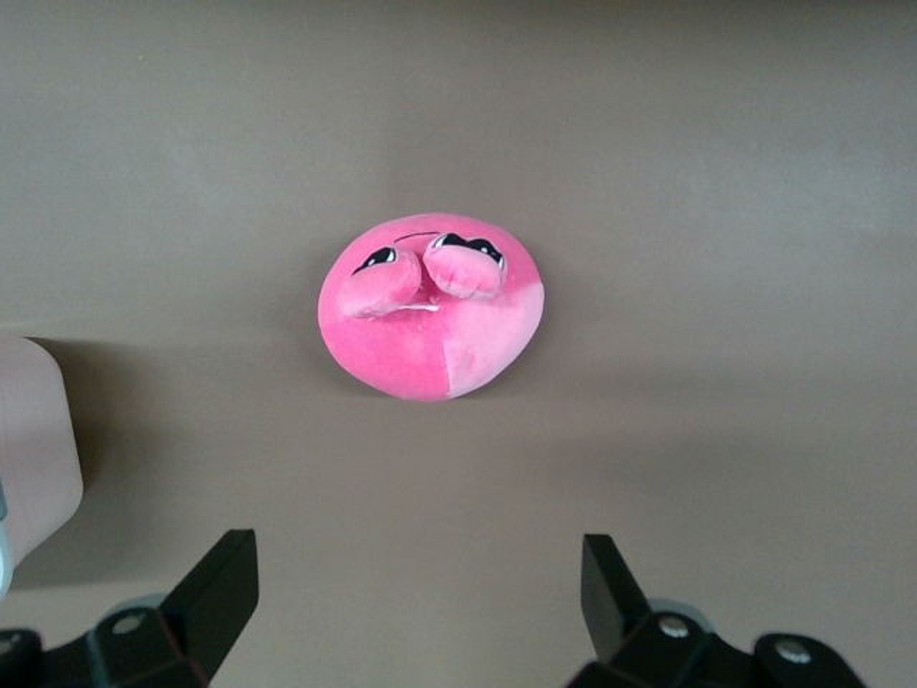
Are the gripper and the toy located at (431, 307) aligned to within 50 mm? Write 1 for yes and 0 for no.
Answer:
0
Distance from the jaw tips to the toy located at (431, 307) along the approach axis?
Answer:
I'd say 233 mm.
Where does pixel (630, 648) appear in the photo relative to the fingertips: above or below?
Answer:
In the photo, pixel (630, 648) is below the fingertips.
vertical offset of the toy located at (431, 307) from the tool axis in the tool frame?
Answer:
You'd move 60 mm up.
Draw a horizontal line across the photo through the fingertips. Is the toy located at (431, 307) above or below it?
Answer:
The toy located at (431, 307) appears above the fingertips in the photo.
